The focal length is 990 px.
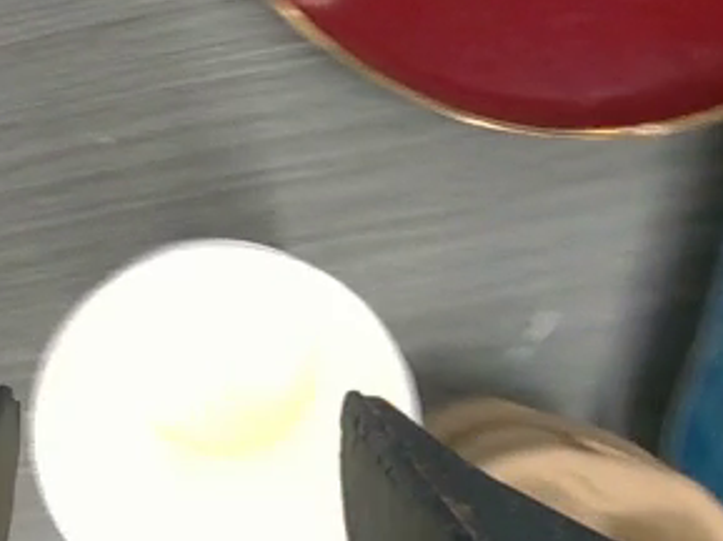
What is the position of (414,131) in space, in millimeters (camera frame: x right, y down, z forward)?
(18, -51, 371)

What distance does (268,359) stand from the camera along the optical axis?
226 mm

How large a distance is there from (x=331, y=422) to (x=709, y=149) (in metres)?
0.221

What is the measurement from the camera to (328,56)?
36.4cm

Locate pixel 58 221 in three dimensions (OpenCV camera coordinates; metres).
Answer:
(-0.112, -0.018, 0.354)

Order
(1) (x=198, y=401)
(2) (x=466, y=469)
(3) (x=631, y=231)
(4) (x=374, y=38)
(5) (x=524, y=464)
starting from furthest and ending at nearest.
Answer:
(3) (x=631, y=231) > (4) (x=374, y=38) > (5) (x=524, y=464) > (1) (x=198, y=401) > (2) (x=466, y=469)

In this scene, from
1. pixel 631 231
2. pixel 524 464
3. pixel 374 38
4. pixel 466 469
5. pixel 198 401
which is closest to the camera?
pixel 466 469

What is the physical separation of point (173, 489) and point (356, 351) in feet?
0.175

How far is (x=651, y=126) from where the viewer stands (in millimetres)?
357

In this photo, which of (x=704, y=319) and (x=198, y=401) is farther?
(x=704, y=319)

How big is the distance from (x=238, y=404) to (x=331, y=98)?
0.169 metres

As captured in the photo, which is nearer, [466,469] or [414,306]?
[466,469]

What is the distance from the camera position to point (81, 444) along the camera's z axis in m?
0.219

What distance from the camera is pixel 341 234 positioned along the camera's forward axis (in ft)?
1.214

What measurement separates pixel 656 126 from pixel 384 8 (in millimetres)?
102

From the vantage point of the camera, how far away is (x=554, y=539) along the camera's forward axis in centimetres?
9.1

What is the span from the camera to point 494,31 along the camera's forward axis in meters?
0.369

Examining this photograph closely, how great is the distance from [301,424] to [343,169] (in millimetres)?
157

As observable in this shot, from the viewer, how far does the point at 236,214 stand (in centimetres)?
36.4

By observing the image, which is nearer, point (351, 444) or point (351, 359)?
point (351, 444)

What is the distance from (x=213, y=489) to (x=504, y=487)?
13.6 cm

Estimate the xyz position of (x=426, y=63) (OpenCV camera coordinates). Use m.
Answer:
(0.022, -0.074, 0.365)

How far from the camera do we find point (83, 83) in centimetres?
35.1
